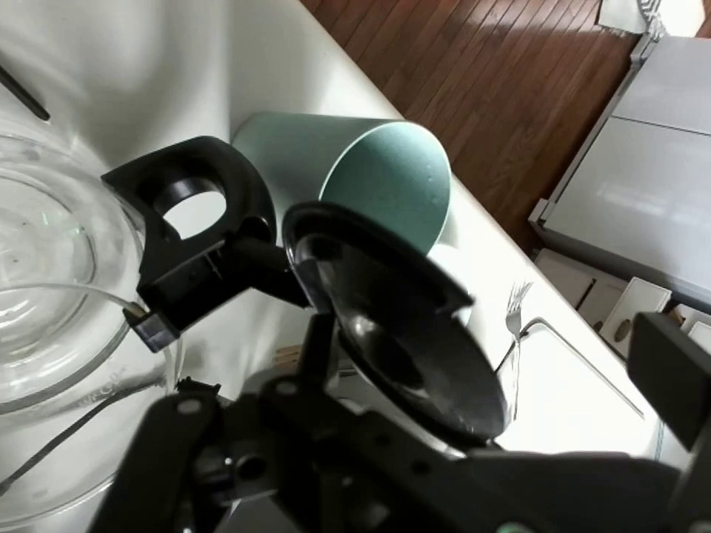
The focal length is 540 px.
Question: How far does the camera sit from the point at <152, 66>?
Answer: About 30.9 cm

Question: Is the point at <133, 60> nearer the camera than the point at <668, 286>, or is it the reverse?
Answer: The point at <133, 60>

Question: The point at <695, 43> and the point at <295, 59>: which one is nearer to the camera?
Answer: The point at <295, 59>

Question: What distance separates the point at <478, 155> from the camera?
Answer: About 181.7 cm

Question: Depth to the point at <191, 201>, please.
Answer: About 34.5 cm

